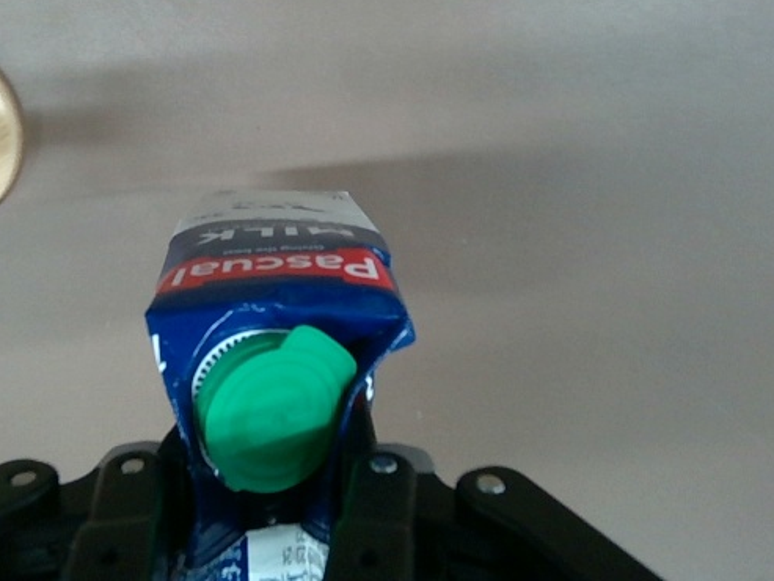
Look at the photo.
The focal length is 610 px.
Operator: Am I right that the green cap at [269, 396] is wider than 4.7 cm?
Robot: no
